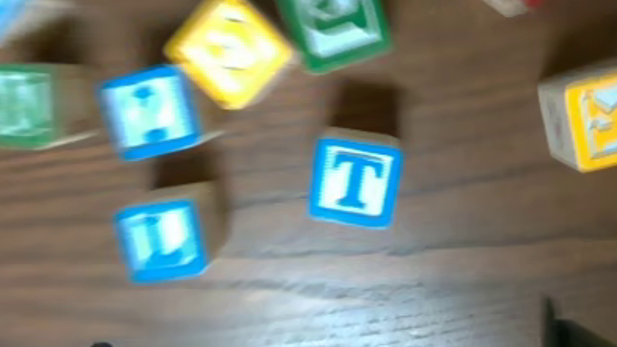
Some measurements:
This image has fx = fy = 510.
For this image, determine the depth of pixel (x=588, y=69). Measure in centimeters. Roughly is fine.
19 cm

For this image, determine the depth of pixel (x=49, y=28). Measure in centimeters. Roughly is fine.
21 cm

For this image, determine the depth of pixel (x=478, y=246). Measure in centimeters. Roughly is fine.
21 cm

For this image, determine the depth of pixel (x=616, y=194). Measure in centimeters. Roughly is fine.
20 cm

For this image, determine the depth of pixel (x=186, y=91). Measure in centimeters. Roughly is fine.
18 cm

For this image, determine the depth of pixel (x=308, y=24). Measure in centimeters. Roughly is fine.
17 cm

